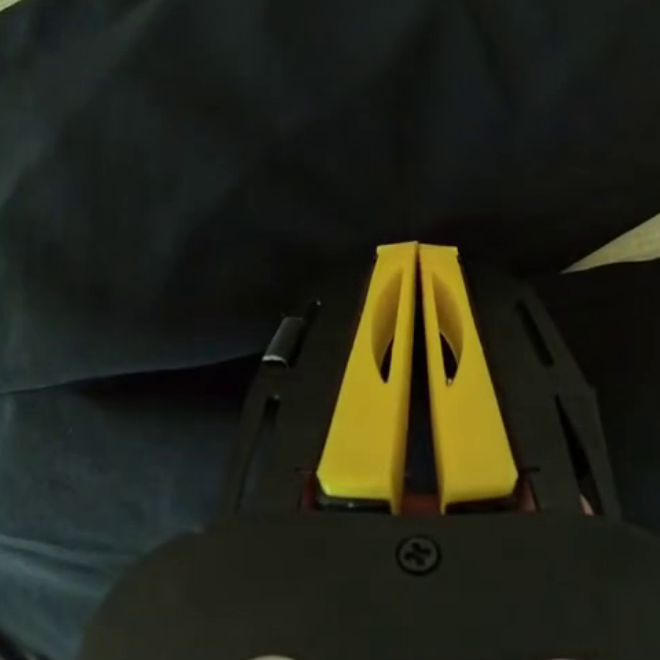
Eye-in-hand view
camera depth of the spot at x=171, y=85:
7.2 in
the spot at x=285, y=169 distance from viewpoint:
7.5 in
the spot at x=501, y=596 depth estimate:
1.8 in
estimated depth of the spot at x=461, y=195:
8.0 in
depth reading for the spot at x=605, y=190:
8.2 in
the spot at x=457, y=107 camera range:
7.8 in
